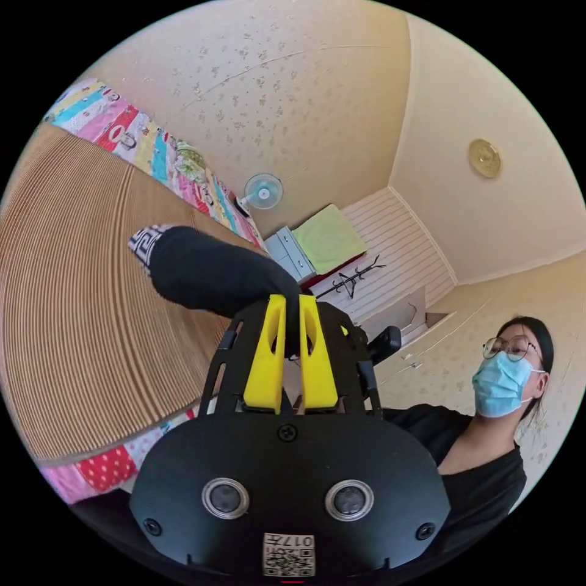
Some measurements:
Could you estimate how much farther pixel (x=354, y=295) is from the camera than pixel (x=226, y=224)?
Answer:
1.72 m.
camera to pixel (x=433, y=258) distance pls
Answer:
2.55 m.
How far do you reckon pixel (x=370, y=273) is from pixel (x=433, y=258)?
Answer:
1.33 m.
